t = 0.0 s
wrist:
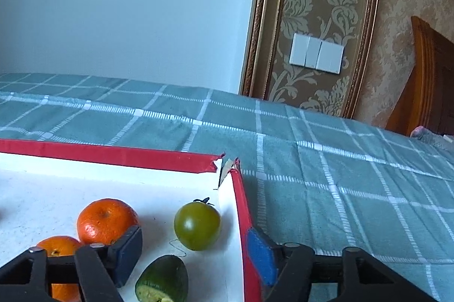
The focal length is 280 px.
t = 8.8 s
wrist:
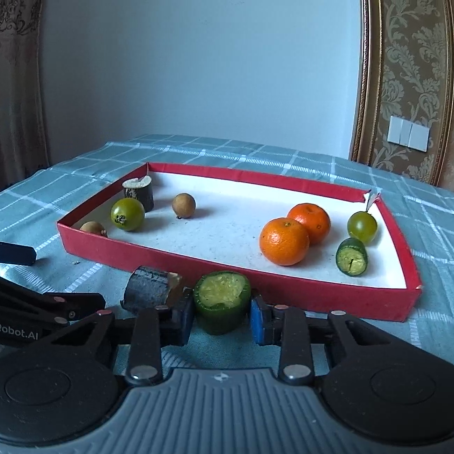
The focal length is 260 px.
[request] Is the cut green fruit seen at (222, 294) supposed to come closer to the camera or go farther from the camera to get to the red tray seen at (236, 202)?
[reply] Farther.
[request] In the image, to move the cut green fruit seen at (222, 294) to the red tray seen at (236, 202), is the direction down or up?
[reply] Up.
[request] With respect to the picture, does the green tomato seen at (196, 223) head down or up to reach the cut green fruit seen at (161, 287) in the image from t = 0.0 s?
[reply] Down.
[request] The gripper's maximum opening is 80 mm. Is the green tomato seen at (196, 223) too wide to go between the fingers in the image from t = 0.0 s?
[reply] No.
